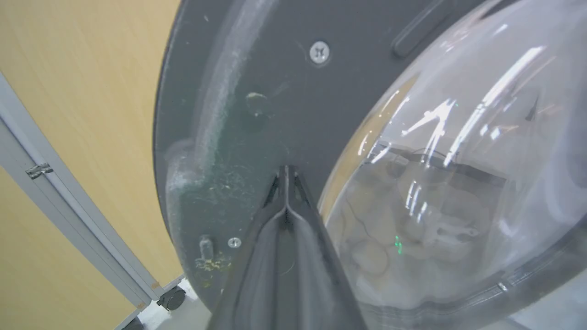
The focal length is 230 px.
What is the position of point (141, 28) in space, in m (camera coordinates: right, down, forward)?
(-0.202, -0.177, 0.295)

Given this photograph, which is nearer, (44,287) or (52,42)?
(52,42)

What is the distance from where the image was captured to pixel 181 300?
62.1 cm

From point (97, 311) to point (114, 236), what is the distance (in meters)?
0.194

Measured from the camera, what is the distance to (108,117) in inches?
12.41

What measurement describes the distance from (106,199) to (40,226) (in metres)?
0.097

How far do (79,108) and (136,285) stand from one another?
1.264 feet

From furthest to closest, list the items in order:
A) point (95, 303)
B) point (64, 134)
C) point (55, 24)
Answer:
point (95, 303)
point (64, 134)
point (55, 24)

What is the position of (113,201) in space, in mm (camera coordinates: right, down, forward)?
(-299, 72, 370)

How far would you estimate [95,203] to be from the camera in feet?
1.175

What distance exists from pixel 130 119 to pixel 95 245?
245 mm

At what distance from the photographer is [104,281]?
1.376 ft

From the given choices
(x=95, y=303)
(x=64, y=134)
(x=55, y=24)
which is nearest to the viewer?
(x=55, y=24)

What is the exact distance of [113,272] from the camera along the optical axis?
0.423 meters

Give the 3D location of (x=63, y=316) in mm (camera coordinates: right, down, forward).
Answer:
(-436, 305, 398)

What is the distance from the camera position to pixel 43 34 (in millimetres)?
244

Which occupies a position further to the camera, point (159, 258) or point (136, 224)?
point (159, 258)

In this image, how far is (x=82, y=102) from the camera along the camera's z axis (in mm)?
293

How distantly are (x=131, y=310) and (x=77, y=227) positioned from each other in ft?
0.859

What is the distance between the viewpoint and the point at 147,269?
18.55 inches

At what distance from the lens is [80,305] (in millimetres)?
408

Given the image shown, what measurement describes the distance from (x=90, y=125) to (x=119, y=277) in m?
0.318
